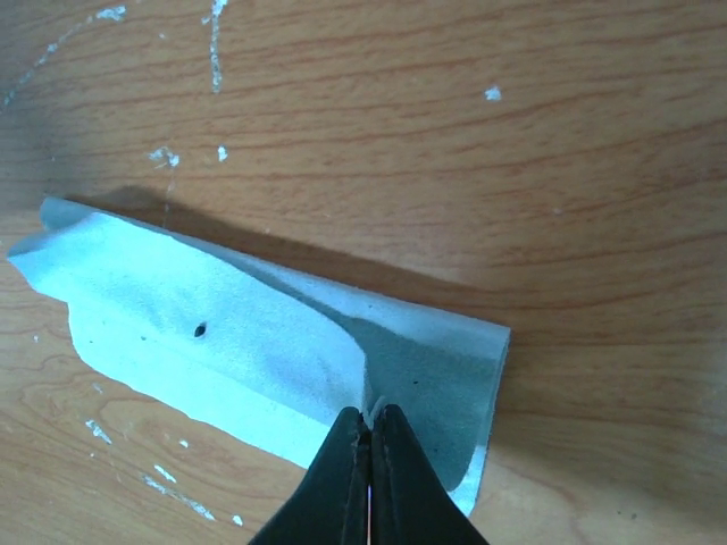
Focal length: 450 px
[request] With point [295, 126] as zero, what's the depth of point [185, 443]?
[reply] about 4.6 cm
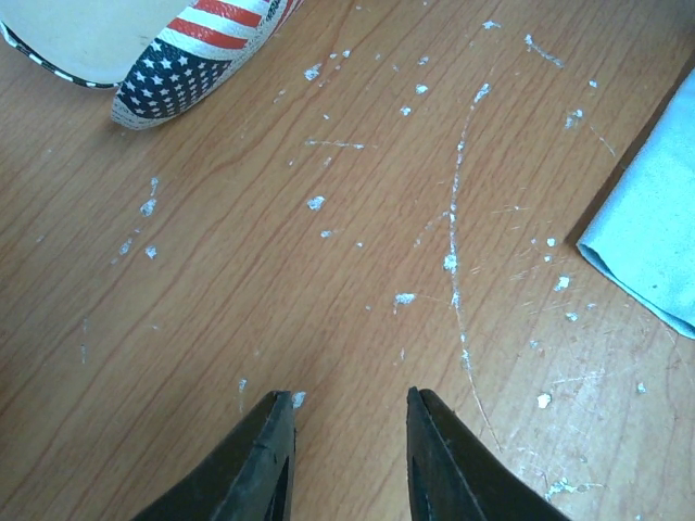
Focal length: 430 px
[request] With point [422, 391] as zero, what's the depth of point [194, 274]?
[reply] about 5.4 cm
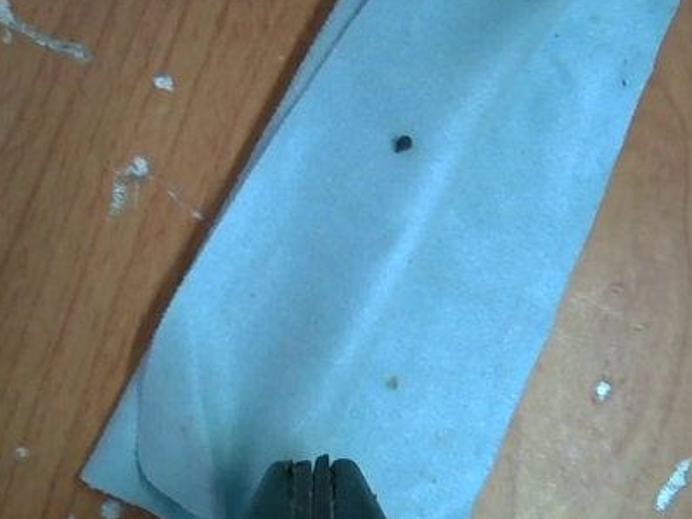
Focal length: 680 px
[request] With point [142, 345] as zero, what's the depth of point [675, 127]?
[reply] about 2.2 cm
